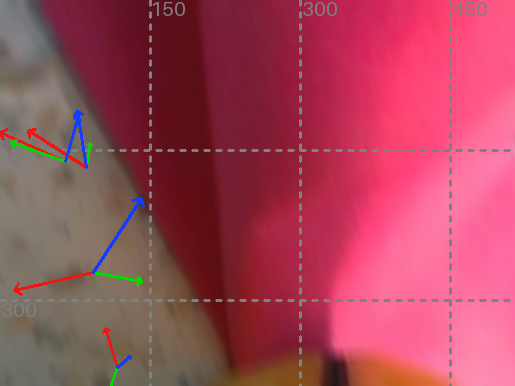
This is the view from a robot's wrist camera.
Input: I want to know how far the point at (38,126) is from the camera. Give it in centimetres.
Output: 6.0
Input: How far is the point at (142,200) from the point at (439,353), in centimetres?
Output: 5.9
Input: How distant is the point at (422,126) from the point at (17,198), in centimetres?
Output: 4.7
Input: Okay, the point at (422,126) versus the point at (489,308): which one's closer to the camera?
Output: point at (422,126)
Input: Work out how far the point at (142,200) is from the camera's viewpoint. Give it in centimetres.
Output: 6.9
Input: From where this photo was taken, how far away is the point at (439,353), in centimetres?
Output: 10.9
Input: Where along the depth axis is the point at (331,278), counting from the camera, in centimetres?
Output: 8.6
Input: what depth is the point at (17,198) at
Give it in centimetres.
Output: 6.1
